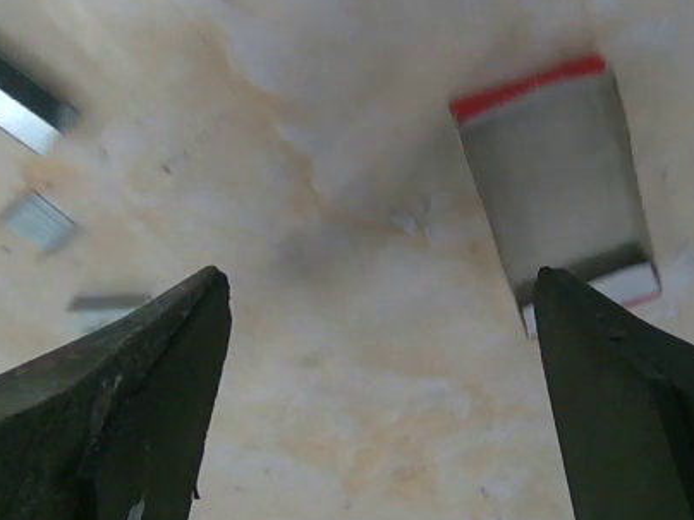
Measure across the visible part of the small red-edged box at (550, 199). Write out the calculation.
Actual size ≈ 3.9 cm
Opposite edges: (489, 220), (634, 172)
Size in pixels = √((634 − 489)² + (220 − 172)²) = 153 px
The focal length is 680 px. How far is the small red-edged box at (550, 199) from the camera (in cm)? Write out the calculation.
Depth = focal length × actual size / size in pixels = 680 × 3.9 / 153 = 17.3 cm
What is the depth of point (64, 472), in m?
0.07
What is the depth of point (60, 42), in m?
0.14
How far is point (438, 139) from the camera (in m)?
0.16
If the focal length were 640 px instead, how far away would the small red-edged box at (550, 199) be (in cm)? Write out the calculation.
Depth = focal length × actual size / size in pixels = 640 × 3.9 / 153 = 16.3 cm
